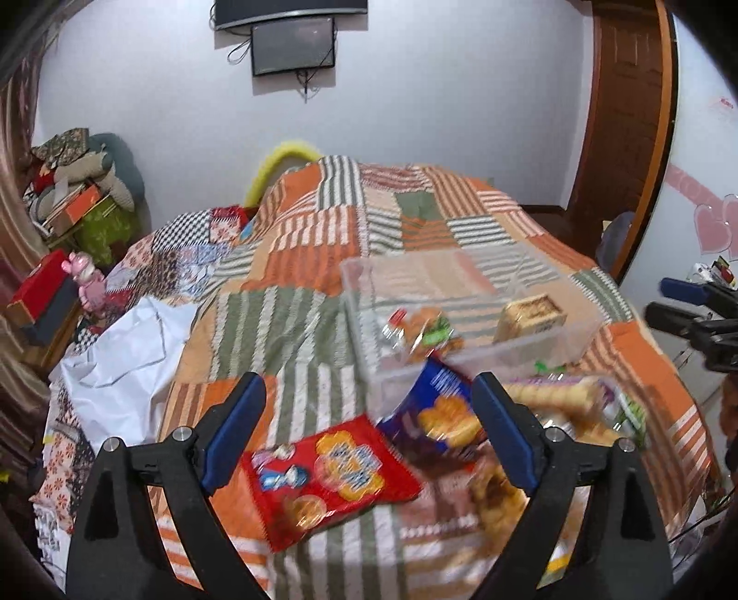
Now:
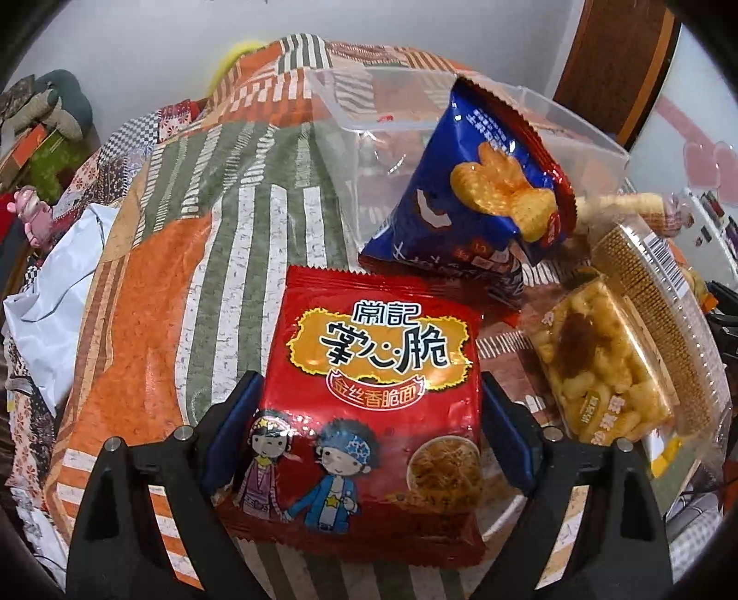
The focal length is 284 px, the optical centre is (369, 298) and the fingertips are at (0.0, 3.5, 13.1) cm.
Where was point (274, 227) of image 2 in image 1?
[321, 396]
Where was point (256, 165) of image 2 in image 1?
[307, 343]
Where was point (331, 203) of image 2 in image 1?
[360, 381]
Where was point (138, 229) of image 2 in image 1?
[212, 366]
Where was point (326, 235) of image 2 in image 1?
[356, 405]
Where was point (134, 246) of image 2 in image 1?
[211, 381]
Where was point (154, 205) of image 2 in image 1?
[225, 351]
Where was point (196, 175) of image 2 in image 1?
[259, 338]
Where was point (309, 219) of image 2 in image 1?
[345, 393]
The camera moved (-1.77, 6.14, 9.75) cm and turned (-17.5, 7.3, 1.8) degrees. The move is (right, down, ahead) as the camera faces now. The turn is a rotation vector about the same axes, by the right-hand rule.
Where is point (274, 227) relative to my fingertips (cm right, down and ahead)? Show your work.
In image 1: (321, 396)
Lens distortion: too large to triangulate
Estimated depth ≈ 17.0 cm
Right of the camera ≈ -6.1 cm
Down from the camera ≈ -4.5 cm
From the fingertips = (right, down, depth) − fingertips = (-6.1, -4.5, 17.0) − (0.0, 3.5, 13.1) = (-6.1, -8.0, 3.9) cm
Between the fingers? no
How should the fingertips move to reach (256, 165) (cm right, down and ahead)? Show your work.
In image 1: (307, 343)
Lens distortion: too large to triangulate
Estimated depth ≈ 18.7 cm
Right of the camera ≈ -8.6 cm
Down from the camera ≈ -10.1 cm
From the fingertips = (right, down, depth) − fingertips = (-8.6, -10.1, 18.7) − (0.0, 3.5, 13.1) = (-8.6, -13.6, 5.6) cm
Between the fingers? no
